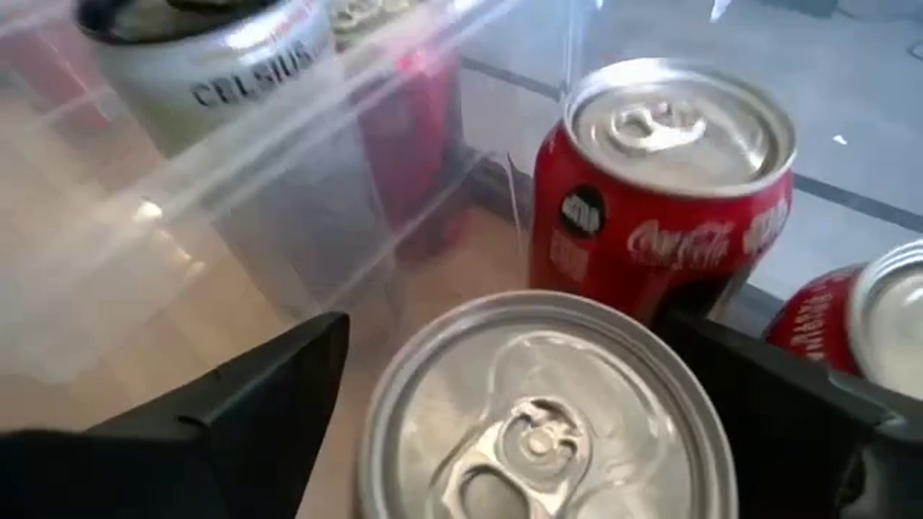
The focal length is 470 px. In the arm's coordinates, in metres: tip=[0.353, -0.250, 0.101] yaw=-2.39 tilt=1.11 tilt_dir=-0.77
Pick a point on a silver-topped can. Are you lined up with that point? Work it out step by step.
Silver-topped can: at (545, 410)
Spot straight below the gripper: (514, 482)
Gap right in the image ≈ 0.006 m
Gap up in the image ≈ -0.027 m, after correcting for the viewing angle (in raw pixels, the point is above the landing spot)
Image right, in the arm's axes = (cos(yaw), sin(yaw)) = (cos(-2.39), sin(-2.39)) = (-0.731, -0.683)
Image up, in the arm's axes = (-sin(yaw), cos(yaw)) = (0.683, -0.731)
Move = gap right × image right + gap up × image up = 0.006 × (-0.731, -0.683) + (-0.027) × (0.683, -0.731) = (-0.023, 0.016) m
Goal = tip + move = (0.353, -0.250) + (-0.023, 0.016) = (0.330, -0.234) m
Distance to move = √((-0.023)² + 0.016²) = 0.028 m
Lined up (within 0.02 m)? 0.028 ≥ 0.02, so no
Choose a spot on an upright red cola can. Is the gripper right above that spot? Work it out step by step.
Upright red cola can: at (661, 196)
Spot straight below the gripper: (514, 482)
Gap right in the image ≈ 0.038 m
Gap up in the image ≈ 0.025 m
Image right, in the arm's axes = (cos(yaw), sin(yaw)) = (cos(-2.39), sin(-2.39)) = (-0.731, -0.683)
Image up, in the arm's axes = (-sin(yaw), cos(yaw)) = (0.683, -0.731)
Move = gap right × image right + gap up × image up = 0.038 × (-0.731, -0.683) + 0.025 × (0.683, -0.731) = (-0.011, -0.044) m
Goal = tip + move = (0.353, -0.250) + (-0.011, -0.044) = (0.342, -0.294) m
Distance to move = √((-0.011)² + (-0.044)²) = 0.045 m
Lined up (within 0.02 m)? 0.045 ≥ 0.02, so no
